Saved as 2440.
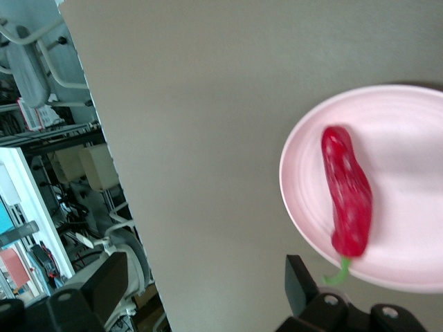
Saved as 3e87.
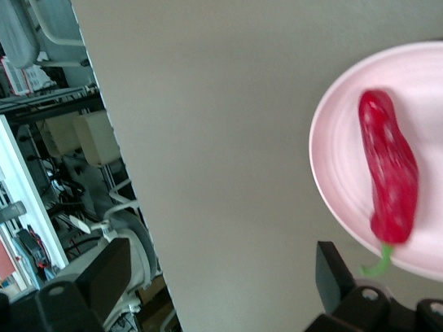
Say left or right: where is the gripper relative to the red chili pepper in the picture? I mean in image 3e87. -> Left.
